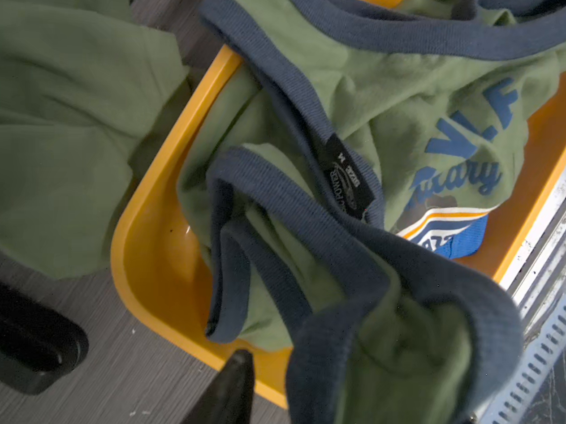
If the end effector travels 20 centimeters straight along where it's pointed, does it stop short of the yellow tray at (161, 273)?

no

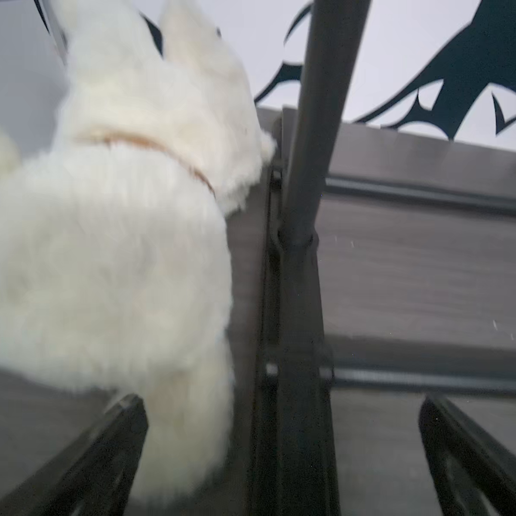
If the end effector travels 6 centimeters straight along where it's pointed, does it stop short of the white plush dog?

no

